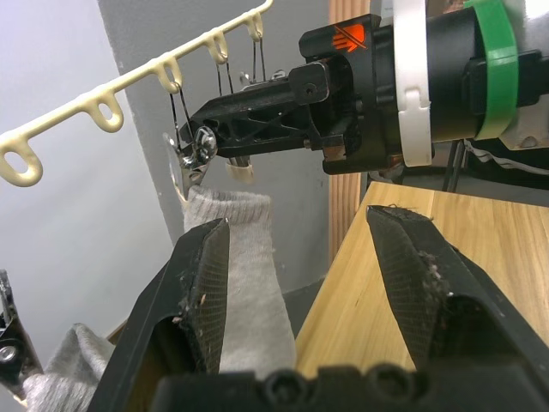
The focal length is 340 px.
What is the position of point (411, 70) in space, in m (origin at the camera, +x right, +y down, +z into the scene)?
(0.048, -0.046, 0.117)

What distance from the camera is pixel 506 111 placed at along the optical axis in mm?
115

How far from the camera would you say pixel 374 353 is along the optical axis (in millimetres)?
324

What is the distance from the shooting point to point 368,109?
12.9 cm

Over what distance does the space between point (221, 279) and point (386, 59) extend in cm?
9.6

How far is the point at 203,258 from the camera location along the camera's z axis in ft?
0.246

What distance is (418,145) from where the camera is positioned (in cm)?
13.2

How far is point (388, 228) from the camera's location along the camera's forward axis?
3.49 inches

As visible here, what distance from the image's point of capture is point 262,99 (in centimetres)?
14.0

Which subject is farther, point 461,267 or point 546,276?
point 546,276

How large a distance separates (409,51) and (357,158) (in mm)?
45

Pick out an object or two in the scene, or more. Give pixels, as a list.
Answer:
- light grey sock (244,274)

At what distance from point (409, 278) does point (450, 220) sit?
455 millimetres

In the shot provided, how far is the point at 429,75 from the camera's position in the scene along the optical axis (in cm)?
11.7

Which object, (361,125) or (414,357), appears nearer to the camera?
(414,357)

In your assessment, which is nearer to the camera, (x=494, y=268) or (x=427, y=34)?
(x=427, y=34)

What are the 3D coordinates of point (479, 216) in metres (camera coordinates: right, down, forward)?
(0.289, 0.021, 0.472)
